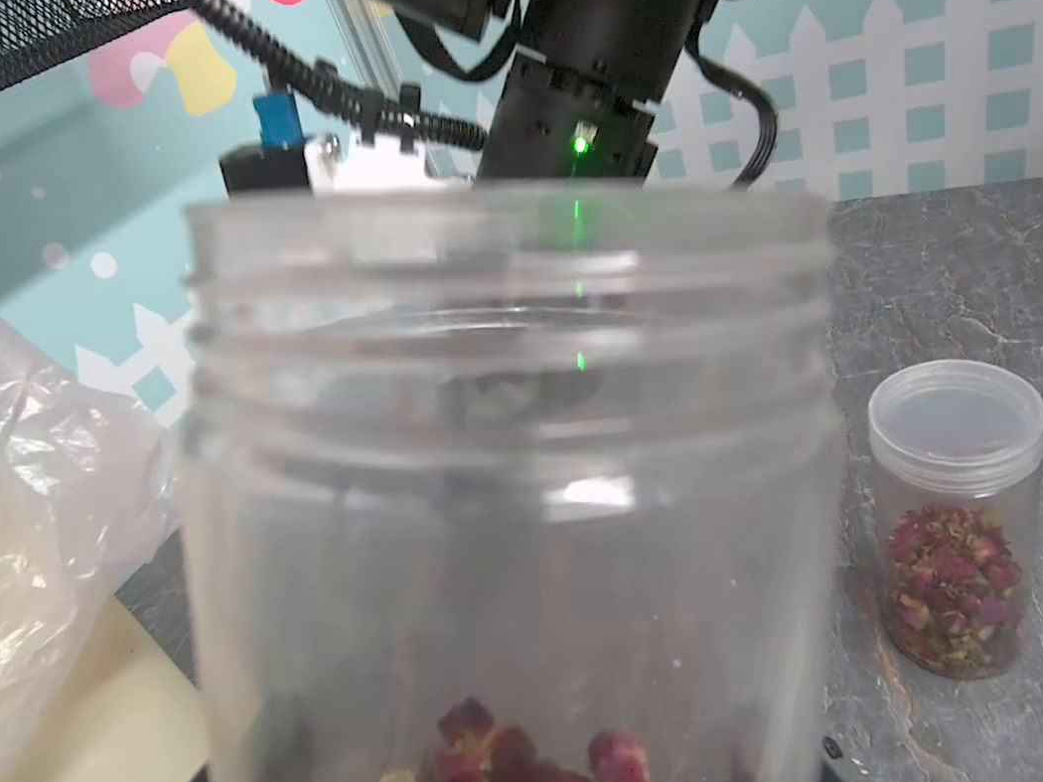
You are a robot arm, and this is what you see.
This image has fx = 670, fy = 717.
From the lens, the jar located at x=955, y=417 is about 242 mm away.
